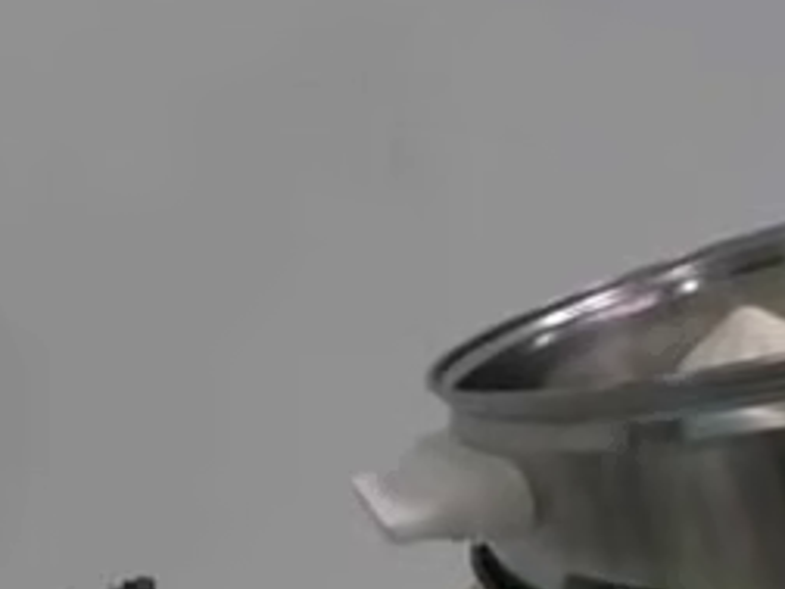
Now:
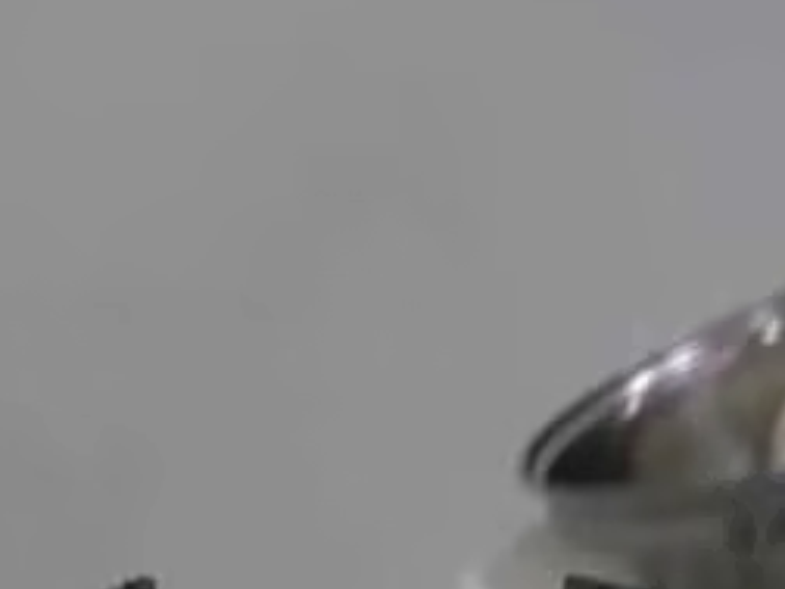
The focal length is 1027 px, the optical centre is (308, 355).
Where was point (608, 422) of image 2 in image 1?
[521, 348]
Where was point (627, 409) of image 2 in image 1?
[541, 340]
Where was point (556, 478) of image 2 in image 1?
[462, 389]
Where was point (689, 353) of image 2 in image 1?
[608, 298]
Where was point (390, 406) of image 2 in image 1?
[314, 324]
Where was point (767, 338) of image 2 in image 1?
[684, 289]
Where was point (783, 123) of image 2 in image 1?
[730, 94]
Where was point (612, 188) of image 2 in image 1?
[557, 136]
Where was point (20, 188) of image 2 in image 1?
out of view
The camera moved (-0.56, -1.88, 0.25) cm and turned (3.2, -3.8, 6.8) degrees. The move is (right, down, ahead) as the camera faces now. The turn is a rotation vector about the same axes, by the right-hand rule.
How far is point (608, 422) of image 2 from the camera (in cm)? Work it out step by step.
Match in image 1: (521, 348)
Lens distortion: small
With the camera's turn undone = (521, 348) rotated by (-3.2, 3.8, -6.8) degrees = (594, 376)
Disparity in y = 376 - 422 = -46 px
Pixels from centre = 376 - 355 = 21 px
Depth = (focal length * move down - pixels from centre * move ahead) / disparity = (1027 * (-1.88) - 21 * 0.25) / (-46) = (-1930.76 - 5.25) / (-46) = -1936.01 / (-46) = 42.1 cm
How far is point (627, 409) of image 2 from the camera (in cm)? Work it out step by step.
Match in image 1: (541, 340)
Lens distortion: small
With the camera's turn undone = (541, 340) rotated by (-3.2, 3.8, -6.8) degrees = (614, 365)
Disparity in y = 365 - 409 = -44 px
Pixels from centre = 365 - 355 = 10 px
Depth = (focal length * move down - pixels from centre * move ahead) / disparity = (1027 * (-1.88) - 10 * 0.25) / (-44) = (-1930.76 - 2.5) / (-44) = -1933.26 / (-44) = 43.9 cm
